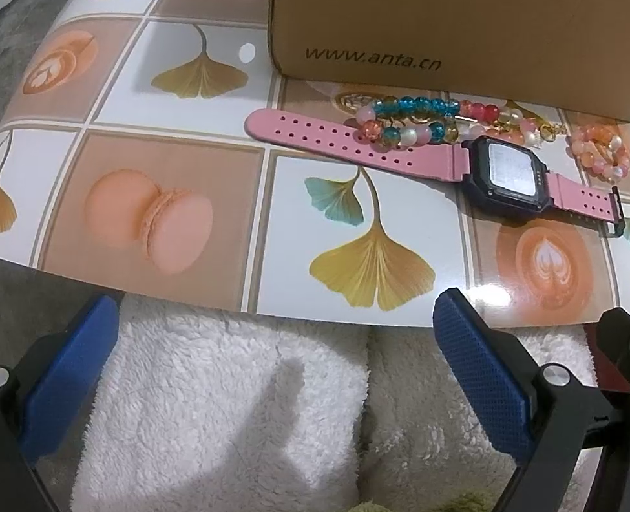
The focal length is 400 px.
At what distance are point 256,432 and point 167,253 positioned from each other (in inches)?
3.30

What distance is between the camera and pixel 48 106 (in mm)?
171

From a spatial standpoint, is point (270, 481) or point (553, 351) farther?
point (553, 351)

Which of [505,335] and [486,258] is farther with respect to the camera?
[486,258]

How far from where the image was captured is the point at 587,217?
0.623 ft

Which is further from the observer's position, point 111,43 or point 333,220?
point 111,43

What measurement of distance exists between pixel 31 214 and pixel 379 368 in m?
0.187

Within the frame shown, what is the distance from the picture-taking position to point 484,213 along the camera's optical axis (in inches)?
7.20

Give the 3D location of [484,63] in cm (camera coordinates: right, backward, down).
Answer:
(10.1, -19.4, -10.5)

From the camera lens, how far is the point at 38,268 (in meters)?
0.141

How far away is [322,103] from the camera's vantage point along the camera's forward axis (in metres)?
0.196

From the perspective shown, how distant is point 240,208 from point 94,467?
0.138 metres

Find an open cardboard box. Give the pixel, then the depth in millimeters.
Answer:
[435, 0], 157 millimeters

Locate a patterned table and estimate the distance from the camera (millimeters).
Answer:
[170,220], 160 millimeters

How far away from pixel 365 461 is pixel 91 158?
0.700 ft

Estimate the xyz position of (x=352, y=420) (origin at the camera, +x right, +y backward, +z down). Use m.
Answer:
(0.019, -0.183, 0.081)

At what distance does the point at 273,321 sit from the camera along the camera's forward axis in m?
0.167

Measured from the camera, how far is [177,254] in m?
0.155

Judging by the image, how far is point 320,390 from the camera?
0.171m
